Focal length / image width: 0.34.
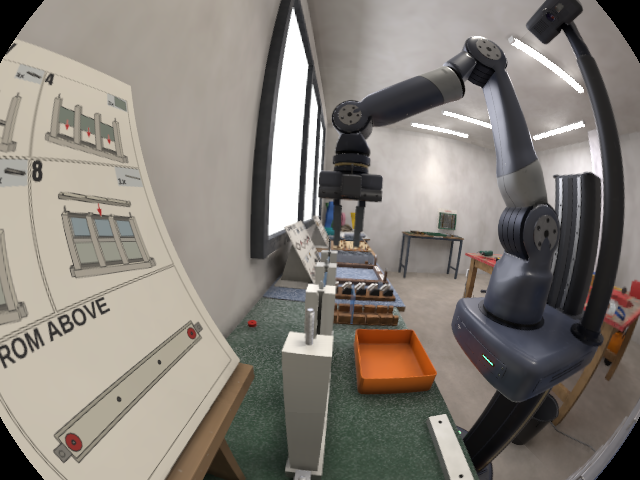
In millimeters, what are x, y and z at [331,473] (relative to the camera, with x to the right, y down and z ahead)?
(16, 330, 185)

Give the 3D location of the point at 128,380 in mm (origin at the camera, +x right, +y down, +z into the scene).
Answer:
(-97, 71, 65)

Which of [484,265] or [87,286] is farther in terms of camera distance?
[484,265]

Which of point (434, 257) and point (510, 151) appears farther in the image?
point (434, 257)

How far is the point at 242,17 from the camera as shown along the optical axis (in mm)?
368

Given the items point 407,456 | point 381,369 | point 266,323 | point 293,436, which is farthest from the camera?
point 266,323

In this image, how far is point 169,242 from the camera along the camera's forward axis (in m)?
0.14

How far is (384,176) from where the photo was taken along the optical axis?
3.89 meters

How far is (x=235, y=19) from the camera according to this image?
0.34 metres

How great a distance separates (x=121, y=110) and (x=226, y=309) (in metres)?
0.54

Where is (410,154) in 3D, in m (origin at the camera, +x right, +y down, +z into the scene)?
(1.742, -1.646, 3.780)

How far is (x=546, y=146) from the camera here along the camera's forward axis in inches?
91.06

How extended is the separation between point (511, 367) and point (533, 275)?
16.0 cm

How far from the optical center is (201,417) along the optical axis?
9.1cm

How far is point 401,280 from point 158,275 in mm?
3846

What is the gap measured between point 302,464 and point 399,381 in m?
0.25

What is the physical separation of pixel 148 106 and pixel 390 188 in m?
4.09

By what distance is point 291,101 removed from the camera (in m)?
1.01

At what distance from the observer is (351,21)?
118.4 cm

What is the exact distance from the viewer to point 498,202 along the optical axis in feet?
12.17

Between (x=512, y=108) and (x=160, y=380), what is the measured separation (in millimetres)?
558

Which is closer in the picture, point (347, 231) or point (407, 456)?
point (407, 456)

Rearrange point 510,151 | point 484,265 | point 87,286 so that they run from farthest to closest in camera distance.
point 484,265 > point 510,151 > point 87,286
